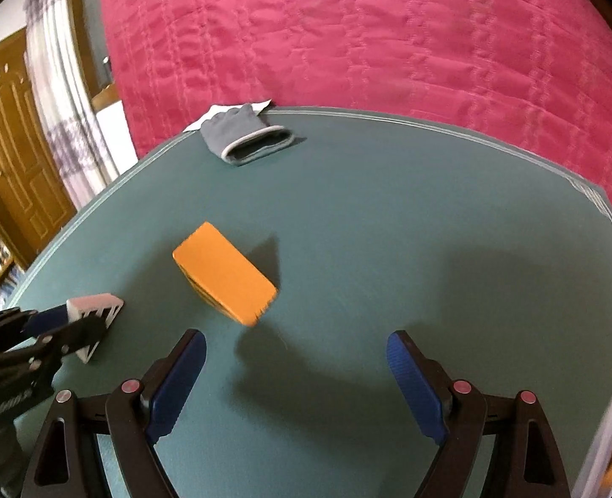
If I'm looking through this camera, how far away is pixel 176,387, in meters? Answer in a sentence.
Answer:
Measured from the camera, pixel 176,387 is 0.075 m away.
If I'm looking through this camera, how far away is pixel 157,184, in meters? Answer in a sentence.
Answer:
Measured from the camera, pixel 157,184 is 0.282 m away.
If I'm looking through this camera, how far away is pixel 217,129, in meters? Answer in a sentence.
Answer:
Measured from the camera, pixel 217,129 is 0.330 m away.
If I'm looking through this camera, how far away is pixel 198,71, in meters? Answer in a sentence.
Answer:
Measured from the camera, pixel 198,71 is 0.432 m away.
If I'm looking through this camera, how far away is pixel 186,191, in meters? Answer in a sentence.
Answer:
Measured from the camera, pixel 186,191 is 0.254 m away.
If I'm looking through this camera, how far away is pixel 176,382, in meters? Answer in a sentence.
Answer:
Measured from the camera, pixel 176,382 is 0.075 m away.
